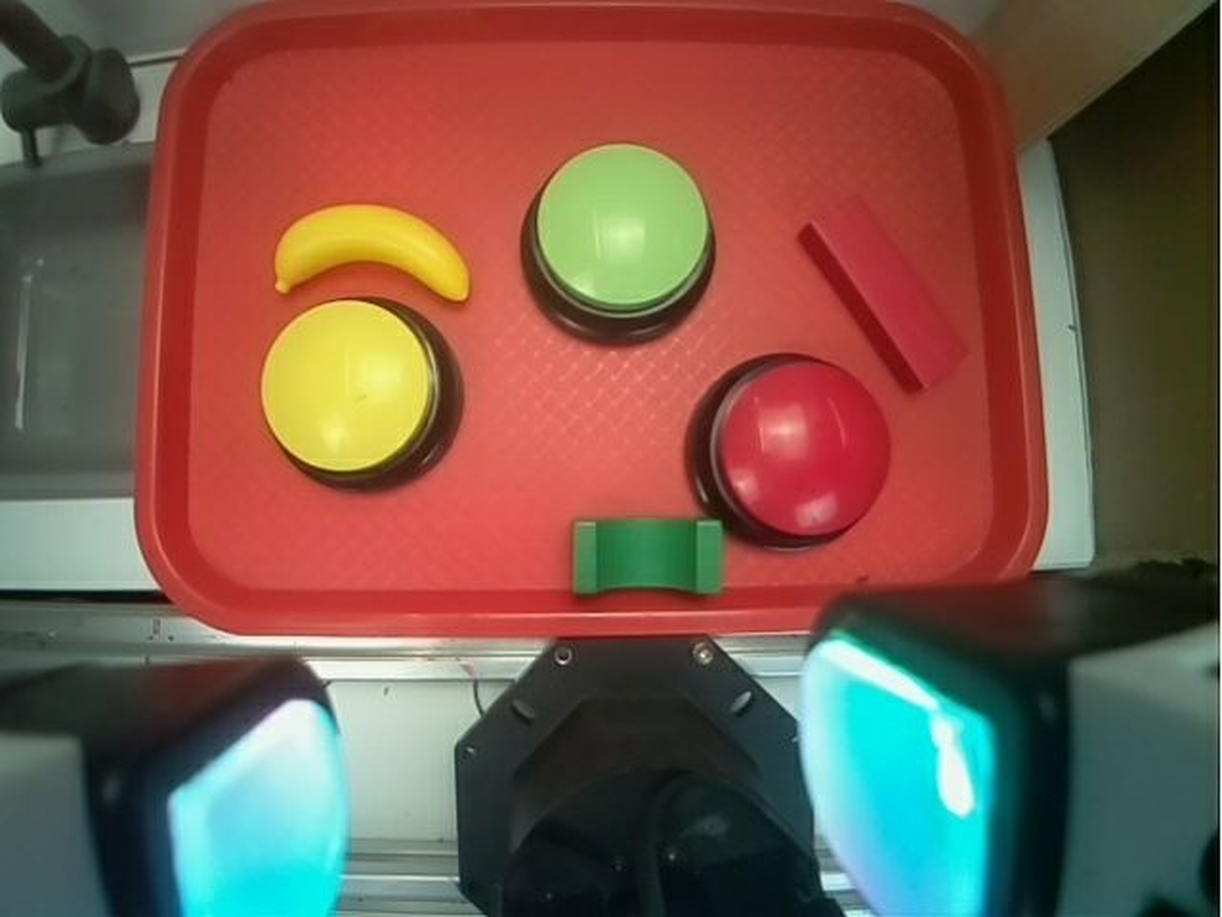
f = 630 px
Could a parallel gripper set to 20 millimetres close around the green block?
A) No B) Yes
A) No
What's the grasp width for the red button?
A) 74 millimetres B) 48 millimetres
A) 74 millimetres
Work out how long the green block is.
A) 61 millimetres B) 94 millimetres
A) 61 millimetres
